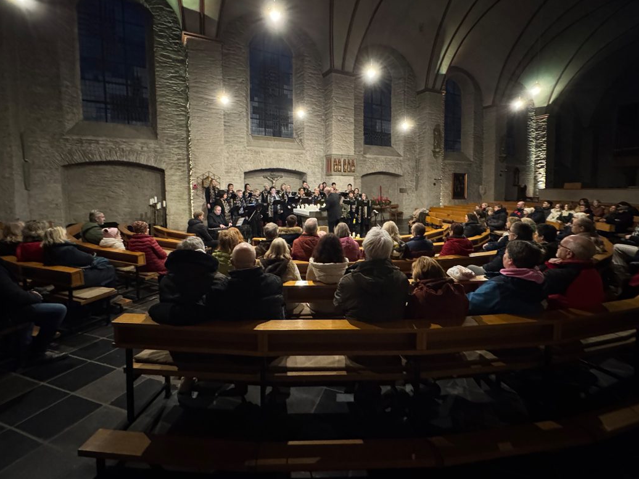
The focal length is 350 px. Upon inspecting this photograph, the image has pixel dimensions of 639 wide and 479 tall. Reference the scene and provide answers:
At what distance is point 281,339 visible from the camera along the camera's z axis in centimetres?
227

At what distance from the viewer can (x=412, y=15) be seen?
14615 millimetres

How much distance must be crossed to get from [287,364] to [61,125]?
11343 millimetres

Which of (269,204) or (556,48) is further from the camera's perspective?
(556,48)

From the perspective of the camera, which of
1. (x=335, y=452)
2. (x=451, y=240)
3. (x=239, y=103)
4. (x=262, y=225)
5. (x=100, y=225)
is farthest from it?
(x=239, y=103)

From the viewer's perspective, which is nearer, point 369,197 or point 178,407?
point 178,407

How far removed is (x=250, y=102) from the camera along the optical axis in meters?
13.6

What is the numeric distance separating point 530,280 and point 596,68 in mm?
22359

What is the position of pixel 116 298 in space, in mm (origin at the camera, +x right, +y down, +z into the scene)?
(-3135, 915, 5401)

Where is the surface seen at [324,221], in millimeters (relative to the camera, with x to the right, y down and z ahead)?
(133, -539, 10334)

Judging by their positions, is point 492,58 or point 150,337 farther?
point 492,58

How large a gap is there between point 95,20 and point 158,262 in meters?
9.93

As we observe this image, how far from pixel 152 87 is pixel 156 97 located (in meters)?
0.47

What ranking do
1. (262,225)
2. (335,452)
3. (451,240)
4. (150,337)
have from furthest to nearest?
(262,225) > (451,240) > (150,337) > (335,452)

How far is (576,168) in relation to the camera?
65.9 feet

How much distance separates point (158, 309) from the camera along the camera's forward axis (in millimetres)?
2361

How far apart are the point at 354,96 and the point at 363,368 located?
49.1ft

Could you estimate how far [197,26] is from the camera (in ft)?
36.9

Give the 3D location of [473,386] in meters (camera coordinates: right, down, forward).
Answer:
(1.33, 1.28, 3.04)

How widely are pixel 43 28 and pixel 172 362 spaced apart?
12037mm

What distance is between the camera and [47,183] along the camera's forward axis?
9986 millimetres

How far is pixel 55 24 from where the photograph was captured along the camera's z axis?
1004 cm

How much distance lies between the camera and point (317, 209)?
34.8ft
